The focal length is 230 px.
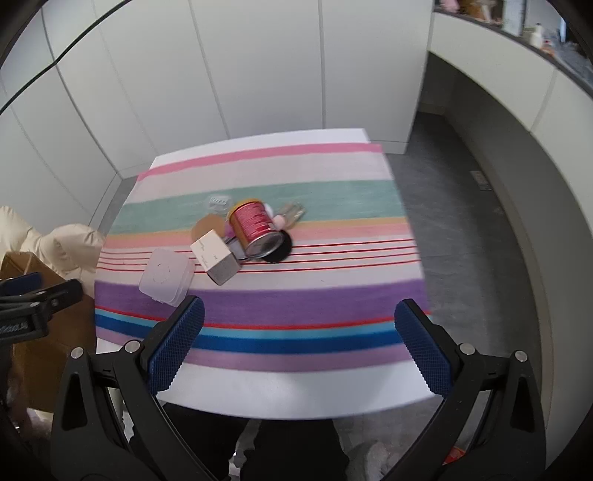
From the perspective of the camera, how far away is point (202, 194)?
0.41 metres

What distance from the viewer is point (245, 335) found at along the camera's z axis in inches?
10.81

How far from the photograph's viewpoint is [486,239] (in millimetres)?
789

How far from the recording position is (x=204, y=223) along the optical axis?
362 mm

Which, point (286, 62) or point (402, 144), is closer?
point (286, 62)

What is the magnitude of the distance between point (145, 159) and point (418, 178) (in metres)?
1.54

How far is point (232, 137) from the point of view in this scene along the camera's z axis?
1.04 m

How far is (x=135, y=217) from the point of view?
0.40 m

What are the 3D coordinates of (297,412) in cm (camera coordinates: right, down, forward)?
(-0.1, 21.9, 21.7)

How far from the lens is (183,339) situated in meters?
0.09

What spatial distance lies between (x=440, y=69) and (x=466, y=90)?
232 mm

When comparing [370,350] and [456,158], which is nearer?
[370,350]

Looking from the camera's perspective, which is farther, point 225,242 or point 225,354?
point 225,242

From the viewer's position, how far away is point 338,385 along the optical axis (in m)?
0.23

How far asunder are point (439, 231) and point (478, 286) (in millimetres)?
295

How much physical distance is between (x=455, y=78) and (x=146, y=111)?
1.98 m

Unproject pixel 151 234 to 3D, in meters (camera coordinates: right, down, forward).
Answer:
(-0.282, 0.001, 0.373)

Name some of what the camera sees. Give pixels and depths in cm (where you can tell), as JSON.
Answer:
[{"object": "cream carton", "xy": [219, 257], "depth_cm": 28.0}, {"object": "clear lid", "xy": [219, 202]}, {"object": "black disc", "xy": [280, 246], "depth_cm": 33.1}, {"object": "translucent lidded plastic box", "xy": [166, 276], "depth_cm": 29.8}, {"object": "round tan disc", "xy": [208, 225]}, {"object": "white counter", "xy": [519, 74]}]
